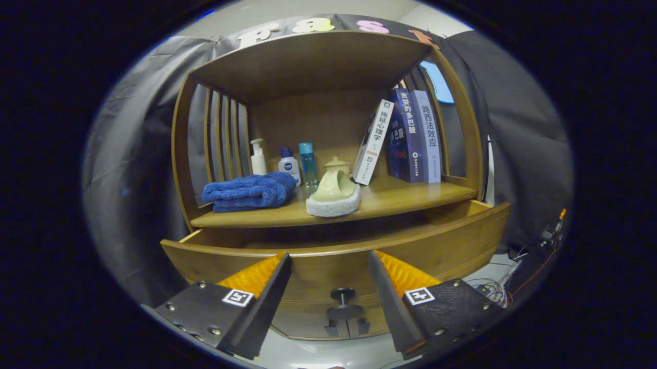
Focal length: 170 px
Q1. In terms of depth, which comes first from the camera: the white pump bottle near column 258, row 158 or the spot at pixel column 209, row 224?
A1. The spot at pixel column 209, row 224

Q2. What's the depth to the countertop near column 405, row 198?
A2. 25.0 cm

Q3. What's the distance from my viewpoint to the folded blue towel near column 250, row 192?
A3. 26.6 cm

